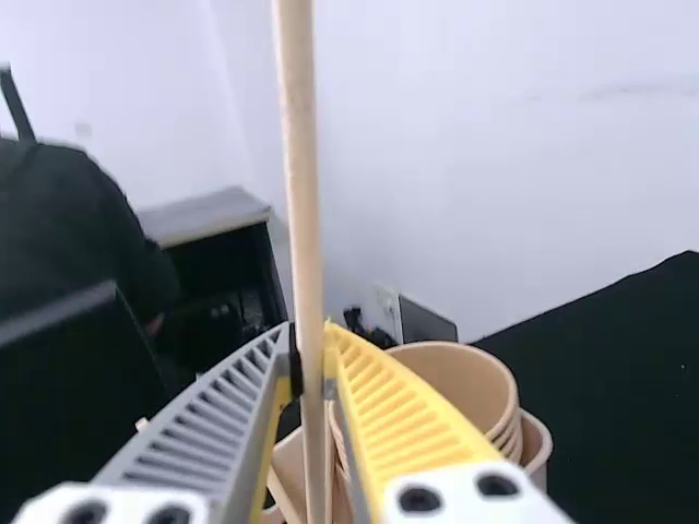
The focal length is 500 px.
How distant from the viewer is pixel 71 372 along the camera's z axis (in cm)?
47.7

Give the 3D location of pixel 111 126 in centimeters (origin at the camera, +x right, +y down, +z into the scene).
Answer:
(-69.8, -40.1, 155.0)

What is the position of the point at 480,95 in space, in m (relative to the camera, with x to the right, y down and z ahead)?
(0.240, -0.268, 0.836)

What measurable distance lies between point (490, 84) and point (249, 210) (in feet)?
2.665

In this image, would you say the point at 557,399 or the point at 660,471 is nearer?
the point at 660,471

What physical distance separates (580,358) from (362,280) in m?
0.891

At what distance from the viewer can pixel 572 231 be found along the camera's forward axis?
0.766 meters

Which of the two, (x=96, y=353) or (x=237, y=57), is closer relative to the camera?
(x=96, y=353)

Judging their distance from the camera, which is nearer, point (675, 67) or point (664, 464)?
point (664, 464)

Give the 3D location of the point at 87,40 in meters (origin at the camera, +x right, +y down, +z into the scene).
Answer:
(-0.734, -0.631, 1.469)

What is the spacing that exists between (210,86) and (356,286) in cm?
83.2

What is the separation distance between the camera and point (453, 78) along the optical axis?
2.861ft

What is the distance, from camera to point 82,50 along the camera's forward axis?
1469 millimetres

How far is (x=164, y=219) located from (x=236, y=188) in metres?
0.343

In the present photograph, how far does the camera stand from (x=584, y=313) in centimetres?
58.4

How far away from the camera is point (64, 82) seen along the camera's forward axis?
1.470m

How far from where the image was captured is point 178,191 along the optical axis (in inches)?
65.90

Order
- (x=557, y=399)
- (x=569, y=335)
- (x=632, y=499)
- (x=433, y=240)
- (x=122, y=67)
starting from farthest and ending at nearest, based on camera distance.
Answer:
1. (x=122, y=67)
2. (x=433, y=240)
3. (x=569, y=335)
4. (x=557, y=399)
5. (x=632, y=499)

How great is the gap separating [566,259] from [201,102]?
4.210 feet

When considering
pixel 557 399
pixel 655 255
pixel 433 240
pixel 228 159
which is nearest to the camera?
pixel 557 399

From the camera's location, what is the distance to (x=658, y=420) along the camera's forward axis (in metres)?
0.408

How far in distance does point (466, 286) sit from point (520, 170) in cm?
28.8

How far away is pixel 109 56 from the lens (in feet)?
4.931
